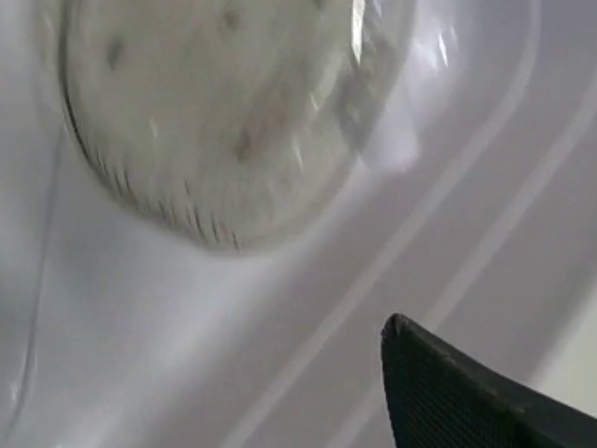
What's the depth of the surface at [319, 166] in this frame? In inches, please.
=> About 11.2 inches from the camera.
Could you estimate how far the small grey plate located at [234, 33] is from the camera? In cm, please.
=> Maybe 22.7 centimeters.
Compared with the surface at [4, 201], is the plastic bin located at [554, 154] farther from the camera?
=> Yes.
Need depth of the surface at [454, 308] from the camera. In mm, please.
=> Roughly 261 millimeters.
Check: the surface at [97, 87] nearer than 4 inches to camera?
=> No.
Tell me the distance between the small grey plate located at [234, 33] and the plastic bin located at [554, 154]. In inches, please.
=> The distance is about 5.9 inches.
